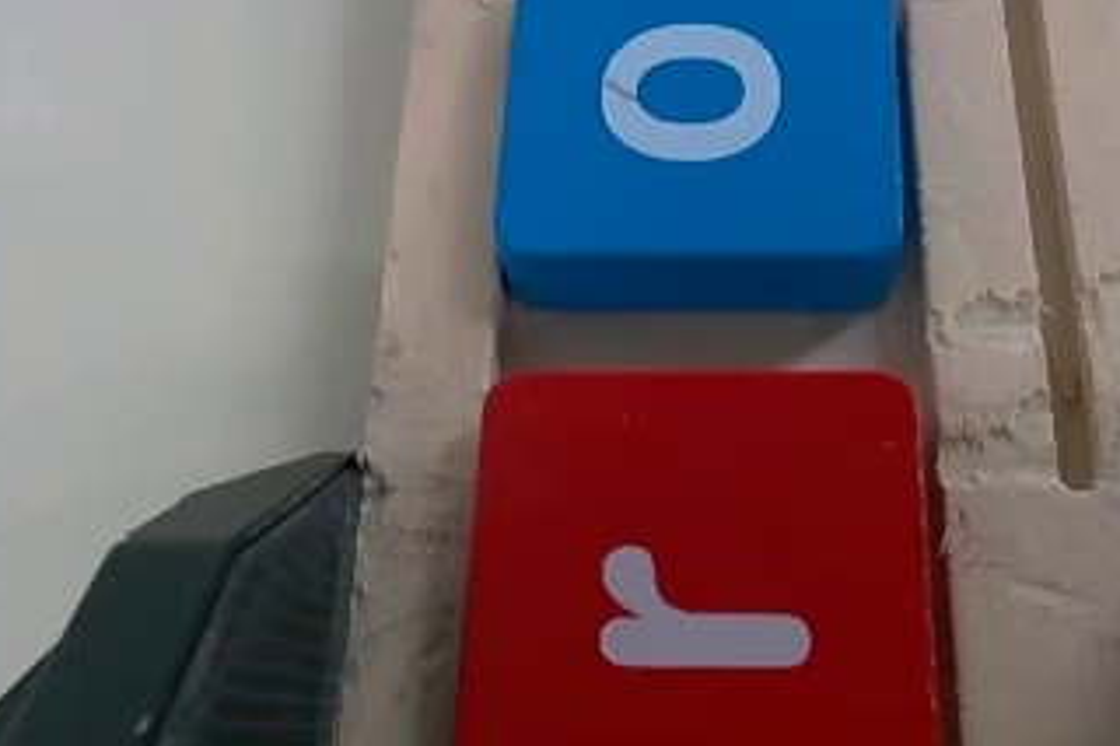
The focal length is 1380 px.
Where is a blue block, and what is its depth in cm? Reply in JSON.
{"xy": [705, 131], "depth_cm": 10.4}
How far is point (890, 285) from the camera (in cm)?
10.3
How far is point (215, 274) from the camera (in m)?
0.122
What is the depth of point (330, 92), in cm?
13.0
